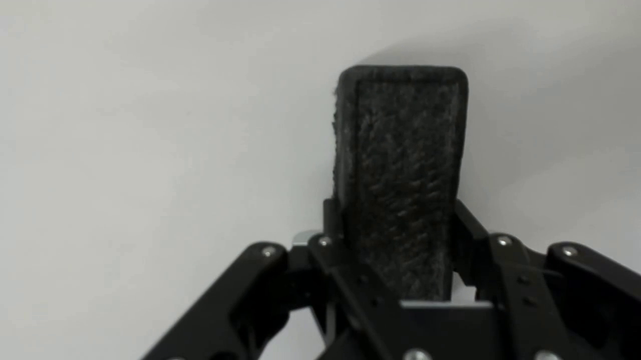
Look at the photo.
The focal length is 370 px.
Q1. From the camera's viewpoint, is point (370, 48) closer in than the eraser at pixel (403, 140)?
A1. no

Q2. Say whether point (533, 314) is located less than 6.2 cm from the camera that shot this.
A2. no

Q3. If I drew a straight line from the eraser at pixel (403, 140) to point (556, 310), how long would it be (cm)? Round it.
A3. 8 cm

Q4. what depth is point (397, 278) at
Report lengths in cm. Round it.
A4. 16 cm

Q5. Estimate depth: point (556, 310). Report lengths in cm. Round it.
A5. 9 cm

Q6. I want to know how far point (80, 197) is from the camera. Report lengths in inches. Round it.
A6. 7 in

